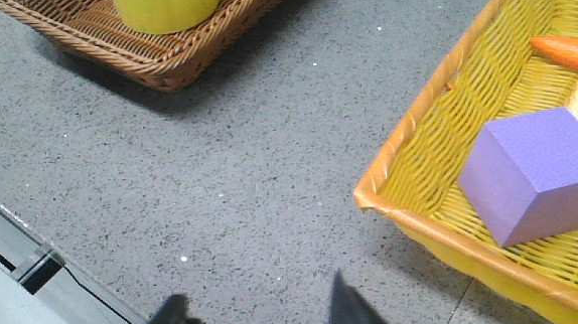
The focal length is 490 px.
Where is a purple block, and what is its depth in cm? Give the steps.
Location: (519, 178)
Endpoints: (511, 116), (535, 238)
Apparent size = sqrt((535 - 511)^2 + (238 - 116)^2) = 124 px
Actual size ≈ 8.0 cm
Depth = focal length * actual size / apparent size = 490 * 8.0 / 124 = 31.6 cm
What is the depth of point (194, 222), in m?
0.389
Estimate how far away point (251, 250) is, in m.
0.370
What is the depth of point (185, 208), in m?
0.399
